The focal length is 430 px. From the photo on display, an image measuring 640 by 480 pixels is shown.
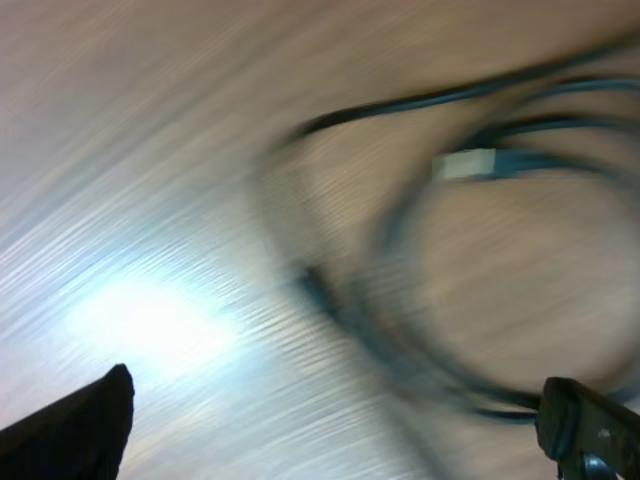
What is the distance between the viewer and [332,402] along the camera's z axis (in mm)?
225

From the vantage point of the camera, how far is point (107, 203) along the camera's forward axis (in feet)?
0.81

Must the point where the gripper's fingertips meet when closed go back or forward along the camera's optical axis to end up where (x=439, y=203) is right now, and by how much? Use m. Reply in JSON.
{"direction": "forward", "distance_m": 0.102}

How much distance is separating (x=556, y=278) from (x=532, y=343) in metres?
0.03

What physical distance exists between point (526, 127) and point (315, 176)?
9.8 cm

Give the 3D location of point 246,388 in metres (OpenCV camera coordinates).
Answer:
(-0.040, 0.081, 0.239)

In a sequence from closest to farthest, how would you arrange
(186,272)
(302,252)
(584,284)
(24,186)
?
(584,284) → (302,252) → (186,272) → (24,186)

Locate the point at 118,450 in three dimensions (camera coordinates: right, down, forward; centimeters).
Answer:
(-4.1, 4.3, 9.1)

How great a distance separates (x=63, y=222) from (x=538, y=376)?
0.27 metres

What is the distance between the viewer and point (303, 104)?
0.687 feet

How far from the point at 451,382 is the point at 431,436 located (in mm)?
31

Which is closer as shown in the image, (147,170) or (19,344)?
(147,170)

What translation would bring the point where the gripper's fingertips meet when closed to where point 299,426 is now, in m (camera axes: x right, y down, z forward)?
(-0.016, 0.065, 0.138)

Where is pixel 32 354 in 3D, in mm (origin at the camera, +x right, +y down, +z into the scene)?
(-180, 71, 279)

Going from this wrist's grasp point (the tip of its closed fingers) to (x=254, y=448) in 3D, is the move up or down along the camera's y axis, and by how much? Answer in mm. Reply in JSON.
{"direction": "down", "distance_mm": 82}

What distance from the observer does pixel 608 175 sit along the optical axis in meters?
0.18

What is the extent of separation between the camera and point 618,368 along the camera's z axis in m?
0.18

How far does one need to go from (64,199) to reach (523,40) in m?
0.25

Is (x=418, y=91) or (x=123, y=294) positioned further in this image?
(x=123, y=294)

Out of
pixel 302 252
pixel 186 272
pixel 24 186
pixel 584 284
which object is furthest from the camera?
pixel 24 186

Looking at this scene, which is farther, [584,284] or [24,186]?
[24,186]

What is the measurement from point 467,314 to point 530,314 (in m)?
0.03

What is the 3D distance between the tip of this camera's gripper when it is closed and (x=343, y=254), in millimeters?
122

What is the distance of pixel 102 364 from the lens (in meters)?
0.26

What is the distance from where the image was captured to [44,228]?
10.37 inches

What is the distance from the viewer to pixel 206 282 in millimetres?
237

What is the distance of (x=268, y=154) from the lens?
8.56 inches
